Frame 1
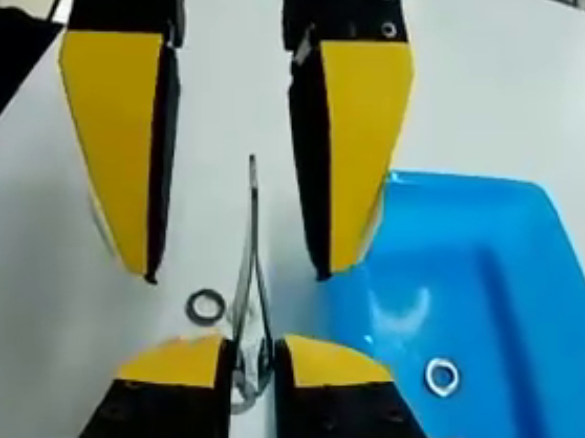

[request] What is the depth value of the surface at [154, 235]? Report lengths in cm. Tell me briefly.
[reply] Around 8.4 centimeters.
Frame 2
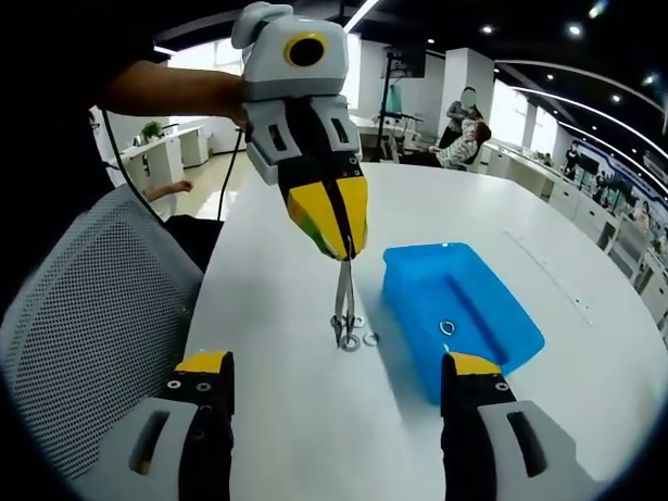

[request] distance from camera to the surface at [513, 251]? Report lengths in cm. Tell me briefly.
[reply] Roughly 34.7 centimeters.
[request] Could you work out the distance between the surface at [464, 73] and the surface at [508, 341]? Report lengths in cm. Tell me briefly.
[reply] Best guess: 451.4 centimeters.
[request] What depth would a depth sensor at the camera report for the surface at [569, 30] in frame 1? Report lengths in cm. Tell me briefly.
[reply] Approximately 56.7 centimeters.
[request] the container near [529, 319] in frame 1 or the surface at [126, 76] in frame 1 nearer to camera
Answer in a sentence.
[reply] I'd say the surface at [126, 76] in frame 1.
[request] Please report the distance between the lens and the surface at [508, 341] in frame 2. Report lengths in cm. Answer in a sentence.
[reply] I'd say 17.7 centimeters.
